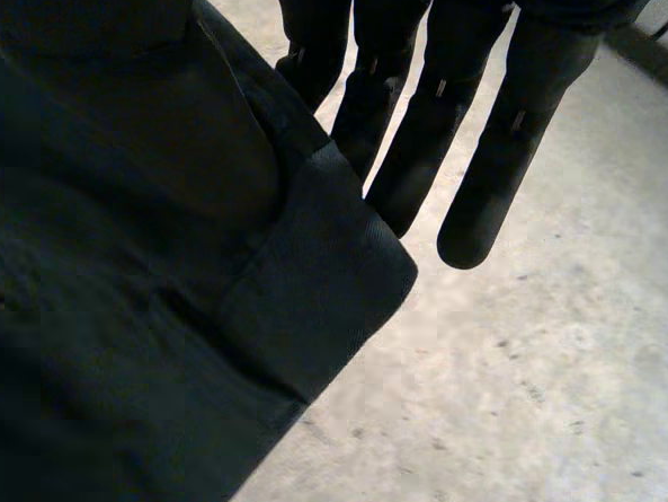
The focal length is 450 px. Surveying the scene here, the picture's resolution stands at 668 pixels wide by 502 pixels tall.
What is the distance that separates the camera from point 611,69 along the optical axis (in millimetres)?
1159

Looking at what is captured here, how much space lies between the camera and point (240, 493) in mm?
484

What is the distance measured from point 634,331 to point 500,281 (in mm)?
259

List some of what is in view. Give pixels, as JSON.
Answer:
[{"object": "garment", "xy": [137, 325]}]

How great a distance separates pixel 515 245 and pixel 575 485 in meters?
0.367

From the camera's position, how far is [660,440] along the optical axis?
66.8 centimetres

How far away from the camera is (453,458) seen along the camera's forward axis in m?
0.566

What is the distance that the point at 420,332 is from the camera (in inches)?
25.03

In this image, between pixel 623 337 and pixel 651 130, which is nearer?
pixel 623 337

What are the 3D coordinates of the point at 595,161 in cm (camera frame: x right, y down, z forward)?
(55.9, -19.0, 95.5)

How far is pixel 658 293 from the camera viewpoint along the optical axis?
0.816 m

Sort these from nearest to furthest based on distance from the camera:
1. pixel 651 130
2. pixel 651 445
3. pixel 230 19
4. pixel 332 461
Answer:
1. pixel 332 461
2. pixel 651 445
3. pixel 230 19
4. pixel 651 130

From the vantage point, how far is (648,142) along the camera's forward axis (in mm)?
1053

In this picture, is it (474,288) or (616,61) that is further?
(616,61)

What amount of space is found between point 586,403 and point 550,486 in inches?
5.69

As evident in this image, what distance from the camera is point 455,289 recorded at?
0.687 m

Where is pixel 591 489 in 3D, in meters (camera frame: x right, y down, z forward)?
(0.349, 0.322, 0.600)

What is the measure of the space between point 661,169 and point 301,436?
39.80 inches
